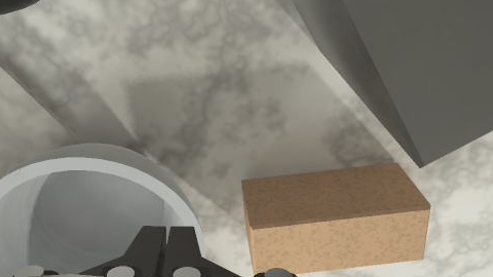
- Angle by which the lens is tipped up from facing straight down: 29°
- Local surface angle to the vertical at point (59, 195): 90°
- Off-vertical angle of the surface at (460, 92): 90°
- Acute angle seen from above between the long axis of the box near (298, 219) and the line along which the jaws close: 6°
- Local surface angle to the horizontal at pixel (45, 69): 0°
